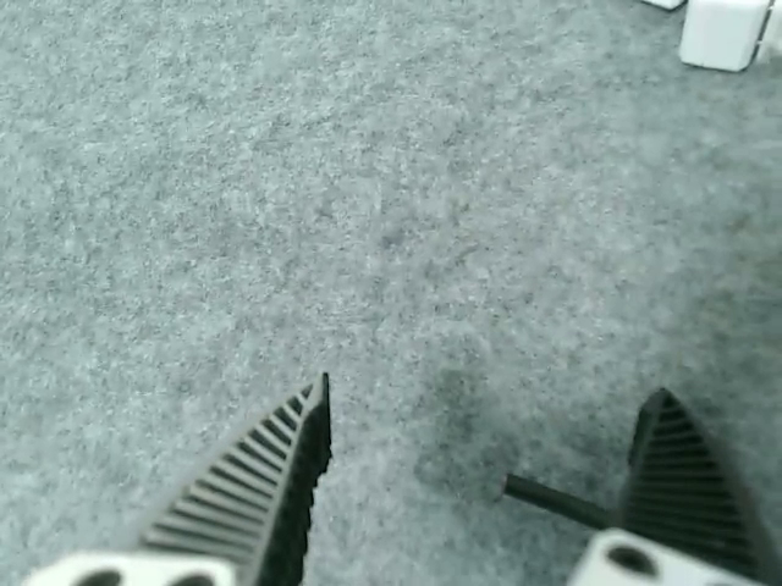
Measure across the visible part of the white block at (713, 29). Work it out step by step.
Actual span ≈ 1.9 cm
Edge pixels: (684, 25), (758, 37)
Span in the image = √((758 - 684)² + (37 - 25)²) = 75 px
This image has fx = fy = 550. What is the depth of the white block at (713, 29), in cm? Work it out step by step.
Distance = focal length · actual span / span in the image = 550 · 1.9 / 75 = 13.9 cm
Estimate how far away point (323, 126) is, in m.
0.172
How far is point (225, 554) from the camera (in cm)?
7.9
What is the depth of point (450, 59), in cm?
16.9
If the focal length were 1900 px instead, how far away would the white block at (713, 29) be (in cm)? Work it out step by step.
Distance = focal length · actual span / span in the image = 1900 · 1.9 / 75 = 48.1 cm
